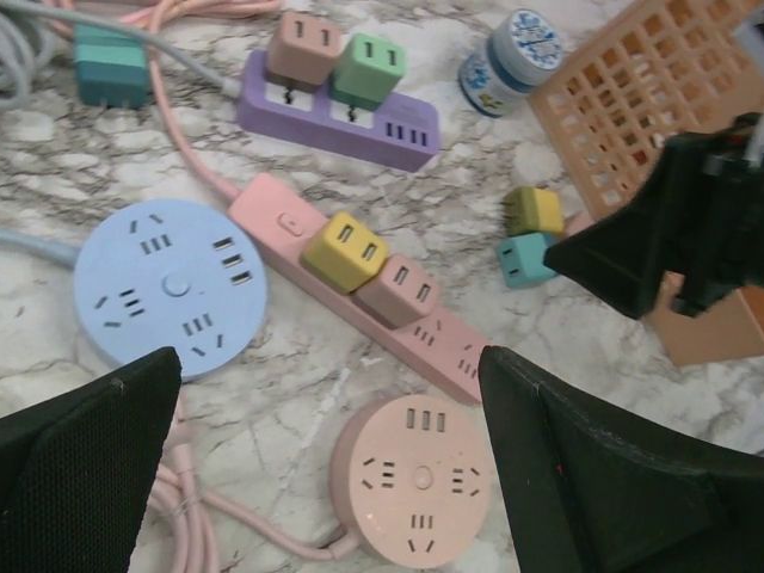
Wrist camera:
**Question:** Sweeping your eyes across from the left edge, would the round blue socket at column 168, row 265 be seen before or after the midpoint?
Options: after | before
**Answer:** before

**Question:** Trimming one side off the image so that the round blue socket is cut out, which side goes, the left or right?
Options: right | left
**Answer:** left

